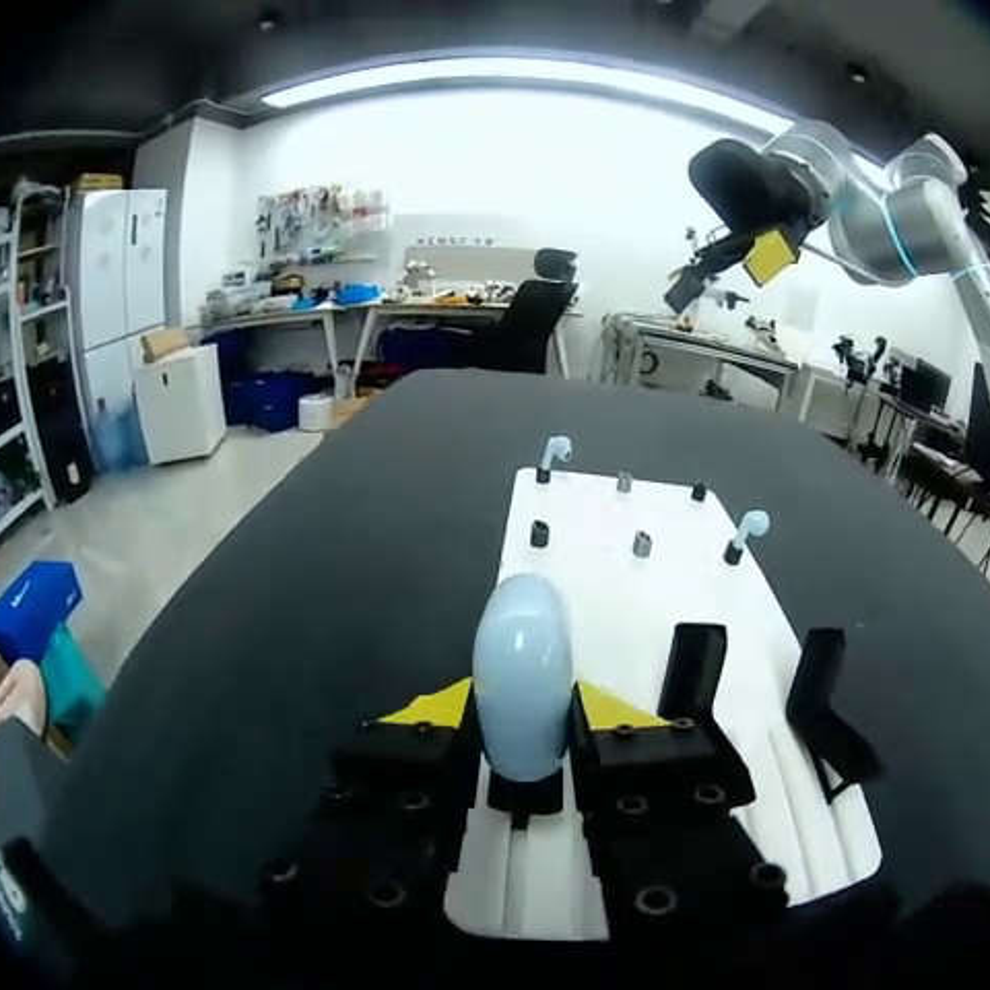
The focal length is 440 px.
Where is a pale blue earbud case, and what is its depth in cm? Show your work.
Location: (522, 656)
Opposite edges: (473, 678), (572, 678)
Size in pixels = 572 - 473 = 99 px
Real size: about 2.3 cm
Depth = focal length * real size / size in pixels = 440 * 2.3 / 99 = 10.2 cm
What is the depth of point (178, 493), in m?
1.669
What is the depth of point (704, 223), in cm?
234.0
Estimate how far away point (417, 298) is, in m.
2.404
